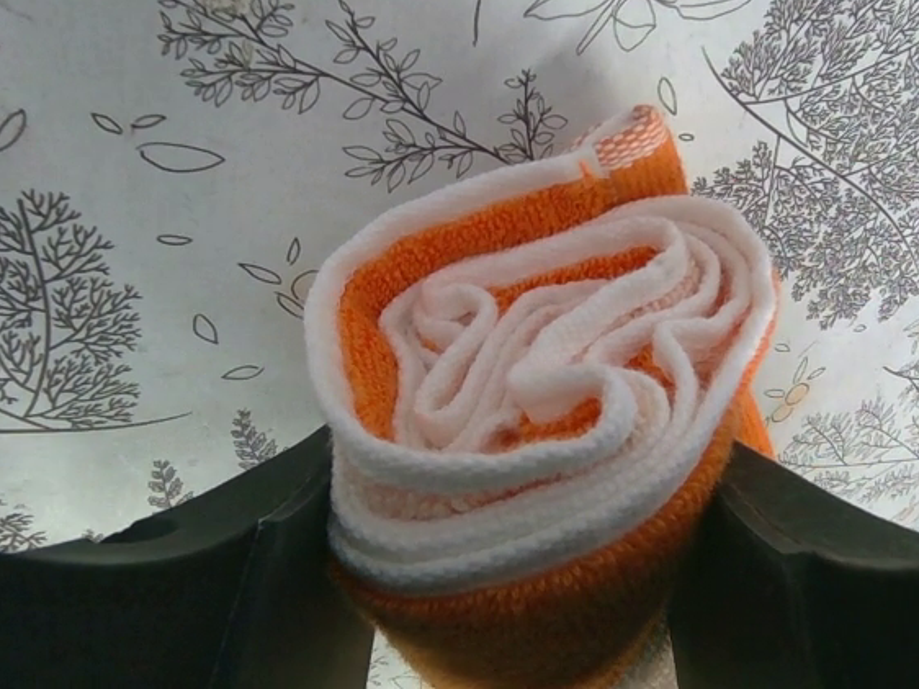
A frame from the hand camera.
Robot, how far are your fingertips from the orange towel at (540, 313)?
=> I'd put it at 5.0 cm.
